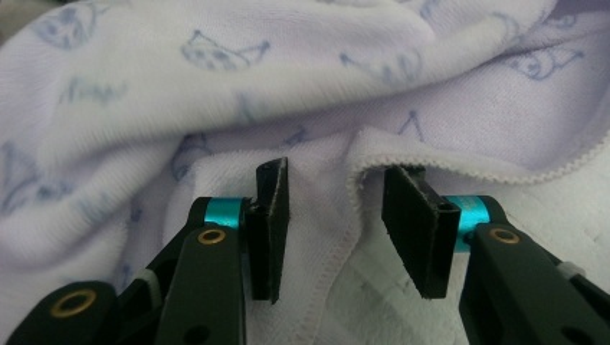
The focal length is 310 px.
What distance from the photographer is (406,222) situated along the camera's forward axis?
0.091 meters

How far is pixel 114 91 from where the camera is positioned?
0.317 ft

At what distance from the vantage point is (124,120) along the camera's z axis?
0.093 meters

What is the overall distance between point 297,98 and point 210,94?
0.088 feet

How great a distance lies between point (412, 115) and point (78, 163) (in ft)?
0.376

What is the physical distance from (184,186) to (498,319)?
10.0cm

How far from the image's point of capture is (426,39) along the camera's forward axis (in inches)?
4.21

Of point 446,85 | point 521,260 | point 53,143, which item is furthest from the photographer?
point 446,85

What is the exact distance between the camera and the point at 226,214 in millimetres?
82

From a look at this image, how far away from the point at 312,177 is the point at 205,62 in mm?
52

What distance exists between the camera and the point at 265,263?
8.1 cm

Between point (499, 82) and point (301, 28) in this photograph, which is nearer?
point (301, 28)

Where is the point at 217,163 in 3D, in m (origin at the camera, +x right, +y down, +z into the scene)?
(-0.031, -0.004, 0.113)

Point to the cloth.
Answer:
(288,65)

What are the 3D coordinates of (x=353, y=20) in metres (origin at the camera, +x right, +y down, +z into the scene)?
(0.017, -0.051, 0.104)

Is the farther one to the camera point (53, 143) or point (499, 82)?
point (499, 82)

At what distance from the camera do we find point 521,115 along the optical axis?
11.9cm

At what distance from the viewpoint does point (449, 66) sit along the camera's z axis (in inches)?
4.14
